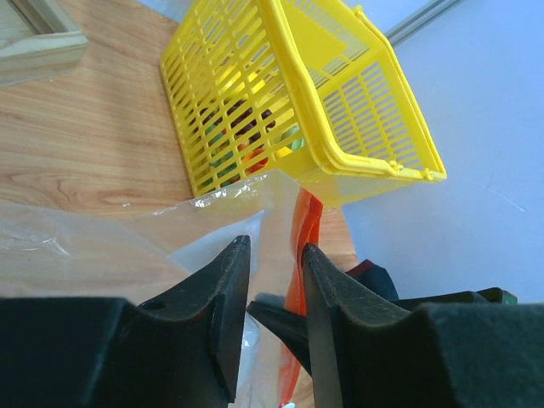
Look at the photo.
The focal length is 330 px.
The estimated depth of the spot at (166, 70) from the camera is 19.0 inches.
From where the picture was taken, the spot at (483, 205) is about 26.4 inches away.
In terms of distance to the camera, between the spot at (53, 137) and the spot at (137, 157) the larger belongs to the spot at (137, 157).
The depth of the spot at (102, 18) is 18.1 inches.
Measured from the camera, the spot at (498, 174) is 25.7 inches away.
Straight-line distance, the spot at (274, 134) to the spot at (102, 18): 13.1 inches.
